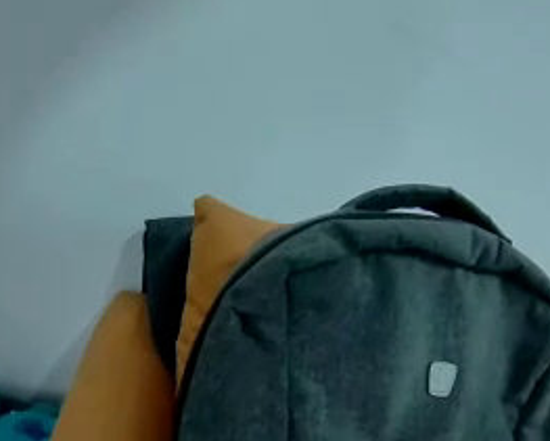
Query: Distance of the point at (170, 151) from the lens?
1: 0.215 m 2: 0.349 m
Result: 2
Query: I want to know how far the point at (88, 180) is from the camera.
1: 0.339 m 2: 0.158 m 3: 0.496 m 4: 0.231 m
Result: 1
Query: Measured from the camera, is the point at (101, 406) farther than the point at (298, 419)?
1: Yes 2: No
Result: 1
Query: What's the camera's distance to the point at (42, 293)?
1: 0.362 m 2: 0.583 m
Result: 1
